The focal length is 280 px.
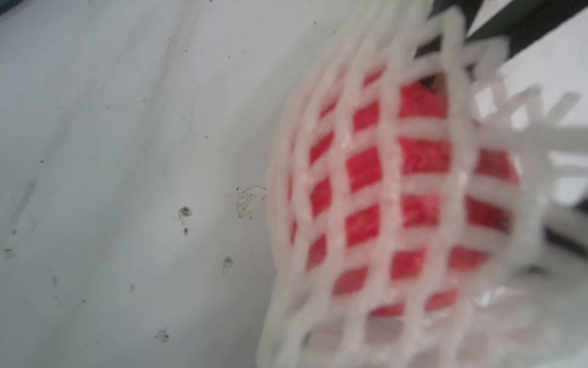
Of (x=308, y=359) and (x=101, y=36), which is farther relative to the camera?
(x=101, y=36)

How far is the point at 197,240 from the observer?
105mm

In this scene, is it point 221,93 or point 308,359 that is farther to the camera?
point 221,93

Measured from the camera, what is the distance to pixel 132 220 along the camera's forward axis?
0.349 feet

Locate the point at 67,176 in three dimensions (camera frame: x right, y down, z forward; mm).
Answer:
(-81, -3, 108)

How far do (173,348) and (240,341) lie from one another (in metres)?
0.022

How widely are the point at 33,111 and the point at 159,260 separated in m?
0.070

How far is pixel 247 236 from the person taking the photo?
0.106m

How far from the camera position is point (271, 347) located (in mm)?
99

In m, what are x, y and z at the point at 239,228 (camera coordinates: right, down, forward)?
(-0.019, 0.015, 0.106)

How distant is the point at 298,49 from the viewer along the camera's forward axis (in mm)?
114

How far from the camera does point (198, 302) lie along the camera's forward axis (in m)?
0.103

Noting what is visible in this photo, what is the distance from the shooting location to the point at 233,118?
111 mm

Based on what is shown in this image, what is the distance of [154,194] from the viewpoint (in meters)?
0.107

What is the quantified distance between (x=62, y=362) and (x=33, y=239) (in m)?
0.040

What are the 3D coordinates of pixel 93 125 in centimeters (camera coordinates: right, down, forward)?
(-7.4, -2.1, 11.0)

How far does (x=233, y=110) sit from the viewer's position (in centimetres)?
11.1

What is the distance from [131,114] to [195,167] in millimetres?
31

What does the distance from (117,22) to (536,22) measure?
142 mm

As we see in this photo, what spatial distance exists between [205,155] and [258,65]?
0.132 feet

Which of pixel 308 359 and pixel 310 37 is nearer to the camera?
pixel 308 359
